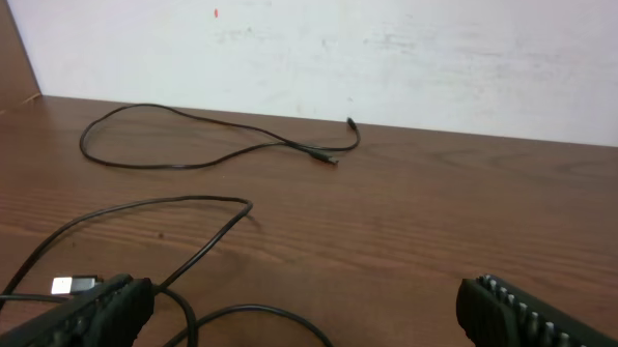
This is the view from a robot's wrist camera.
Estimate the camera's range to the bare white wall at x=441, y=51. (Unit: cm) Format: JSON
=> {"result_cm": 53}
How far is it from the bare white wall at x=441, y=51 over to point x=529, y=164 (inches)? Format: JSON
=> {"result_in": 9}
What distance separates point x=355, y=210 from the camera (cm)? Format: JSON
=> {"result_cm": 40}
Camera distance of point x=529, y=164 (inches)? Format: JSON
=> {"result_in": 21}
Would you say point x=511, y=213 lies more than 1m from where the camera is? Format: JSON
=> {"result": false}
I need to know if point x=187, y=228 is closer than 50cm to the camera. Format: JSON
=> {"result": true}
